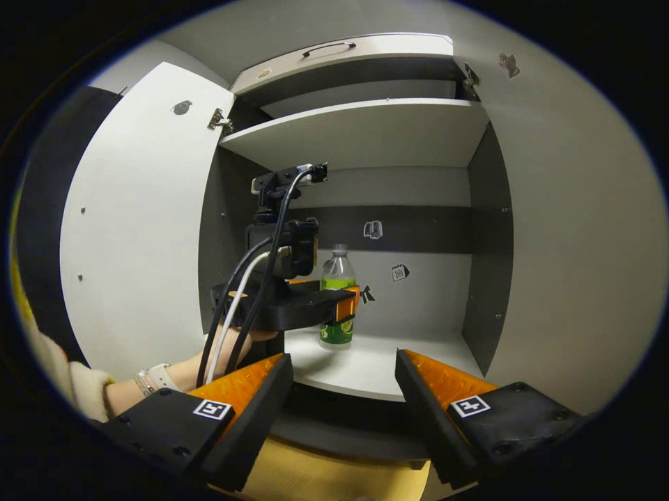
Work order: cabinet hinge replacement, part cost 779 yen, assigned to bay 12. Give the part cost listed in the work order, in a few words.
779 yen
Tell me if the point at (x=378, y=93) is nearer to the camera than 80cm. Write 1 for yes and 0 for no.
1
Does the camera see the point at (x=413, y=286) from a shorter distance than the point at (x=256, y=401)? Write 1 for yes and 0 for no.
0
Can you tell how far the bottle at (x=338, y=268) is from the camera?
36.0cm
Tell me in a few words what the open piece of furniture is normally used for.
Storing household items
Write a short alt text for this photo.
Grippers at an open white cabinet
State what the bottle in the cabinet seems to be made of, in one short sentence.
It seems to be made of clear plastic.
